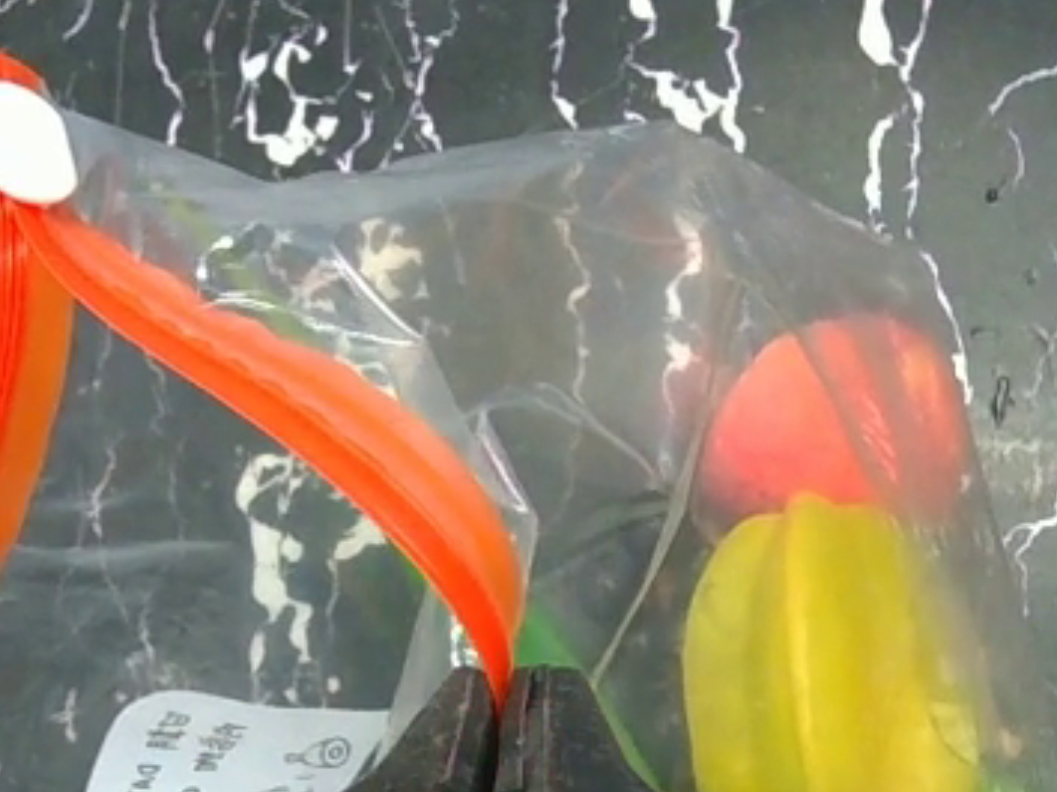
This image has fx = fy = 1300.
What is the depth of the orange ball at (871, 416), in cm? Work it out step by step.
Physical size ≈ 6.9 cm
Edges: (715, 416), (965, 416)
Apparent size = 965 - 715 = 250 px
Depth = focal length · physical size / apparent size = 1300 · 6.9 / 250 = 35.9 cm
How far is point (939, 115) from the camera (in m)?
0.361
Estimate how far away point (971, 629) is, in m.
0.346
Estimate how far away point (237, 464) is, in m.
0.410
